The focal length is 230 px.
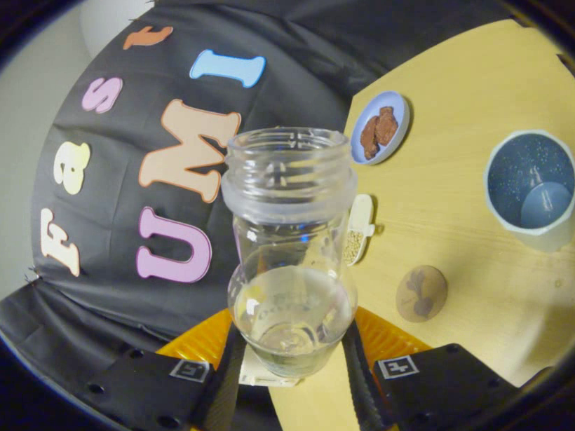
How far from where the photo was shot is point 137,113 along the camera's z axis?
65.6 centimetres

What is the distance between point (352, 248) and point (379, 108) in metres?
0.365

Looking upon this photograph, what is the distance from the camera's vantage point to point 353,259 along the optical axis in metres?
0.376

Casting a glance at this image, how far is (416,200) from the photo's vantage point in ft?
0.977

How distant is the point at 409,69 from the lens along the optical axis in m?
0.385

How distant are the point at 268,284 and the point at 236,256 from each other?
0.679m

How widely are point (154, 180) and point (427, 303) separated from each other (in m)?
0.820

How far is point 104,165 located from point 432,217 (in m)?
1.005

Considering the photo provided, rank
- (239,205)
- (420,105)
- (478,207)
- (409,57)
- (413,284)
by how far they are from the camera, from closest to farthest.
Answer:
(239,205), (478,207), (413,284), (420,105), (409,57)

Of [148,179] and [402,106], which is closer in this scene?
[402,106]

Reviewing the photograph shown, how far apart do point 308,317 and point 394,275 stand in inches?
9.63

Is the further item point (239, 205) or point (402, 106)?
point (402, 106)

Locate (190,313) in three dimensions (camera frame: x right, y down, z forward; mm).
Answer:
(-365, 416, 729)

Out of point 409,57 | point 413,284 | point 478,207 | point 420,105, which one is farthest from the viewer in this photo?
point 409,57

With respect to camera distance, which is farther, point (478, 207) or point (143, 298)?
point (143, 298)

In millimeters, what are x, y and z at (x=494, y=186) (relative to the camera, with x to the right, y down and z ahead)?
(140, -23, 107)

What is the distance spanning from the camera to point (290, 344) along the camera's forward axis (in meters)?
0.093

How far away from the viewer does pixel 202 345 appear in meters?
0.091

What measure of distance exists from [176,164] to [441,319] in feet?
2.664

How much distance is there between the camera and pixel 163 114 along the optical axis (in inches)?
26.39

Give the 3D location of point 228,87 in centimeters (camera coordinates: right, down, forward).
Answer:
(-22.0, -53.0, 69.1)

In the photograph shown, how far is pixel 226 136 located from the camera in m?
0.705

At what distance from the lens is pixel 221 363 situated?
0.078 meters
